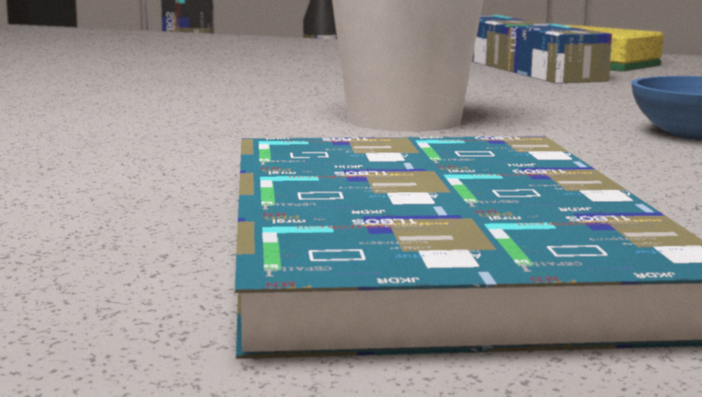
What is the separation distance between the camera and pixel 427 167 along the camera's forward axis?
37.4 centimetres

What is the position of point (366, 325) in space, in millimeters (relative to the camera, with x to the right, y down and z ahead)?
(4, 31, 248)

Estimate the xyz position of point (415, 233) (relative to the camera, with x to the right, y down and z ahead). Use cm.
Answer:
(1.8, 1.0, 28.9)

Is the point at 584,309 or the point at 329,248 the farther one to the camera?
the point at 329,248

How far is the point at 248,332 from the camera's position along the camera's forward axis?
0.246 metres

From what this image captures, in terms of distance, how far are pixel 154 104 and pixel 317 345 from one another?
401 millimetres

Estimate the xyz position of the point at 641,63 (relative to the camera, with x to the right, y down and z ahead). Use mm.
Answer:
(235, -109, 825)

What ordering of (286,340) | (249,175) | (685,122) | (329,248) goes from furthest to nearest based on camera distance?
1. (685,122)
2. (249,175)
3. (329,248)
4. (286,340)

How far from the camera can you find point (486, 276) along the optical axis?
25.2cm

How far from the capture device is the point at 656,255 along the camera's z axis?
271mm

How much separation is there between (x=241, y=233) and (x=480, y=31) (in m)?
0.592

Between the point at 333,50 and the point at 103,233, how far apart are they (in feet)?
2.010

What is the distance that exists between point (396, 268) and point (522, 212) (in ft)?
0.231

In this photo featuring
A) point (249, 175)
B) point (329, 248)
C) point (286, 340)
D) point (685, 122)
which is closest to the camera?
point (286, 340)

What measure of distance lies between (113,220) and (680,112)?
294 mm

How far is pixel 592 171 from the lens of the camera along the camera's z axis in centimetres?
37.0

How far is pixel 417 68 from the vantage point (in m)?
0.529

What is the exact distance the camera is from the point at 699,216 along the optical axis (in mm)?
379

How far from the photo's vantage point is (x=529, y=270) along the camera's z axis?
0.843ft

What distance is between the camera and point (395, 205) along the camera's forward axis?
0.319m

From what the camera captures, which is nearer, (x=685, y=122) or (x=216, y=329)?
(x=216, y=329)
